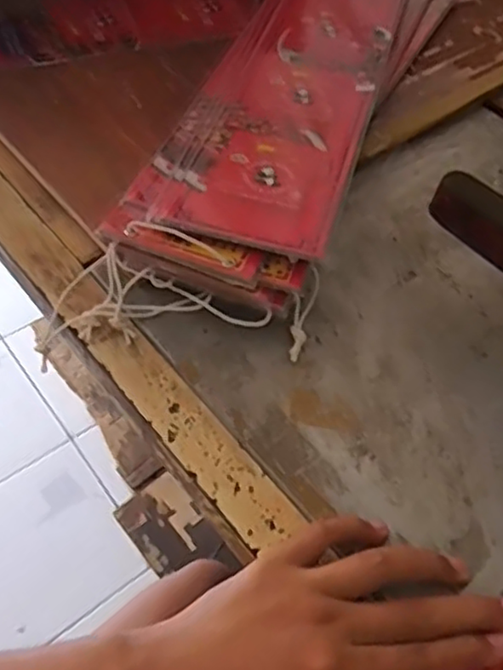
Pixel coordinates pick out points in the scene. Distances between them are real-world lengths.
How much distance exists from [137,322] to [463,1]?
21.33 inches

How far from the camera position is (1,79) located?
1.840 feet

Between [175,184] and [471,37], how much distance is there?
405 millimetres

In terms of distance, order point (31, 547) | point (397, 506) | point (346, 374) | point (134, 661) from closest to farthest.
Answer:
point (134, 661) → point (397, 506) → point (346, 374) → point (31, 547)

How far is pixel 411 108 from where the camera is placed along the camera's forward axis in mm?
604

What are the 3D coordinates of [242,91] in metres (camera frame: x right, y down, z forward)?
(-0.007, -0.194, 0.524)

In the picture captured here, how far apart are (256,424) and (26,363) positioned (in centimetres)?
120.5

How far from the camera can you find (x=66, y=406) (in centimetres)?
143.4

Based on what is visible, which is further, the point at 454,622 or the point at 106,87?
the point at 106,87

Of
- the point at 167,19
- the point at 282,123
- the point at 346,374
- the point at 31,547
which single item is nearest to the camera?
the point at 346,374

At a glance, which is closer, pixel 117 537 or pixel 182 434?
pixel 182 434

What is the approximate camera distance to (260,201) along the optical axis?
0.446 meters

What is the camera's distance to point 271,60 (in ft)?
1.824

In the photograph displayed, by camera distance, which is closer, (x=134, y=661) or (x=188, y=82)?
(x=134, y=661)

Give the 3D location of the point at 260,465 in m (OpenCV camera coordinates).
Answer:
(0.005, 0.075, 0.396)

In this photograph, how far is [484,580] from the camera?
0.366 m

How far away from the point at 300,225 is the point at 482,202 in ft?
0.381

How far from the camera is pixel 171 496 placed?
51.92 inches

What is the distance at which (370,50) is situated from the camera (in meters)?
0.581

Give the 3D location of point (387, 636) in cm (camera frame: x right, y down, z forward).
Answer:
(6.4, 14.1, 32.6)

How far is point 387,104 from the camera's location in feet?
1.978

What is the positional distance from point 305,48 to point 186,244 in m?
0.262

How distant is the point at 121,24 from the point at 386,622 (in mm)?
577
